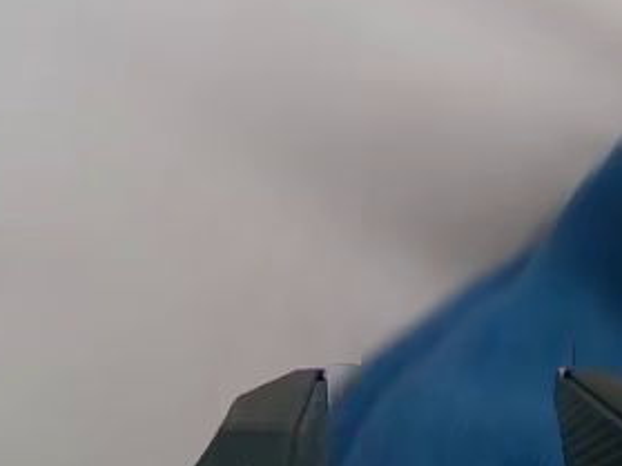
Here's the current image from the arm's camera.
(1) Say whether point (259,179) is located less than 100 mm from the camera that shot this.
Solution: nope
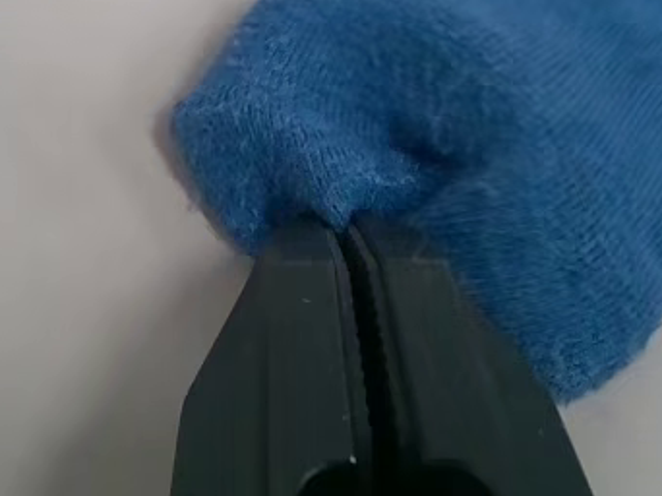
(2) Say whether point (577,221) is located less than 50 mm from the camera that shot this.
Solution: nope
